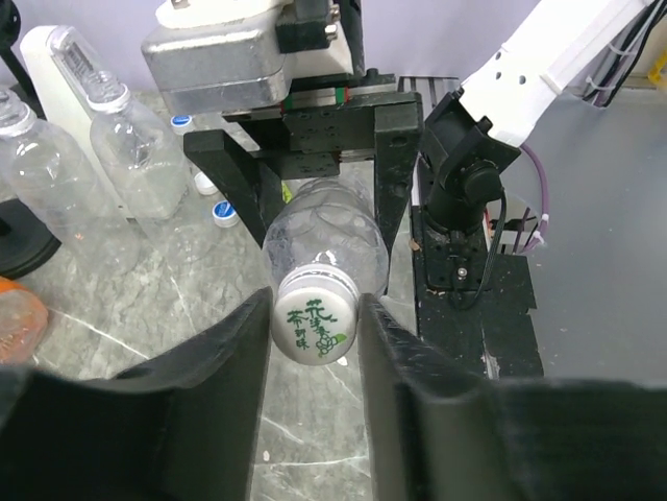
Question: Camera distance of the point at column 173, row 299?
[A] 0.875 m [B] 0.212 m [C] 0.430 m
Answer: C

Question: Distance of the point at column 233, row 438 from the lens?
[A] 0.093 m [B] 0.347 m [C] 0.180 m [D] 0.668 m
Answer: A

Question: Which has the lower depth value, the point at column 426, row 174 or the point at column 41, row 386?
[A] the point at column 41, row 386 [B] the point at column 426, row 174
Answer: A

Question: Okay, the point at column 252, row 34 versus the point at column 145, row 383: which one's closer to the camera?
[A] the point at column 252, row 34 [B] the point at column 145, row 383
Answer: B

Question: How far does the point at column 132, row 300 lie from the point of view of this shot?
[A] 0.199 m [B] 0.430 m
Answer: B

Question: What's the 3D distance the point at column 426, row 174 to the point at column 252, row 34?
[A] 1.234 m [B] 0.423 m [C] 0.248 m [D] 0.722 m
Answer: B

